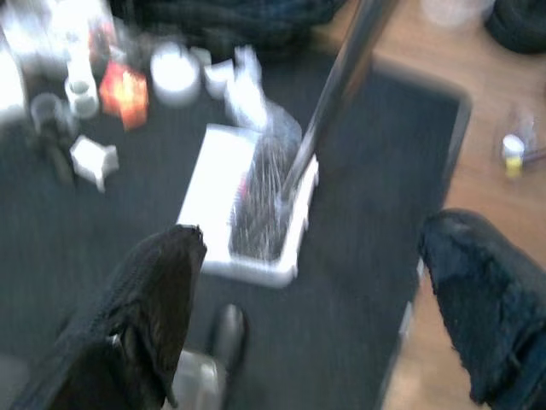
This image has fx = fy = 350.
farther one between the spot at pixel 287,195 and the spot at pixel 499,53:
The spot at pixel 499,53.
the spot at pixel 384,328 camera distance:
69.8 cm.
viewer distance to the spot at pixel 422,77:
83.4 cm.
